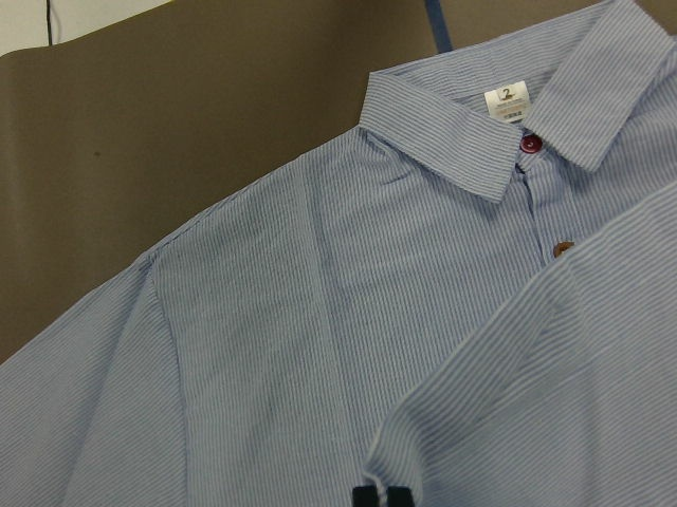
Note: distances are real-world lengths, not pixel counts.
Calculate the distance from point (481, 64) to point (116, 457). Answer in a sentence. The estimated distance from point (116, 457) to point (481, 64) is 35.8 centimetres.
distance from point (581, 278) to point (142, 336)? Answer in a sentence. The distance from point (581, 278) to point (142, 336) is 28.0 centimetres.
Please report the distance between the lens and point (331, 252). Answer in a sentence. The z-distance from the camera to point (331, 252) is 32.2 centimetres.
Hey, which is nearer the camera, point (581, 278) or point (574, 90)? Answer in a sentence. Between point (574, 90) and point (581, 278), the nearer to the camera turns out to be point (581, 278).
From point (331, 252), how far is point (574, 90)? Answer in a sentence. Measured point to point, point (331, 252) and point (574, 90) are 18.0 centimetres apart.
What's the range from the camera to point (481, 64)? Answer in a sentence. From the lens, point (481, 64) is about 32.5 centimetres away.
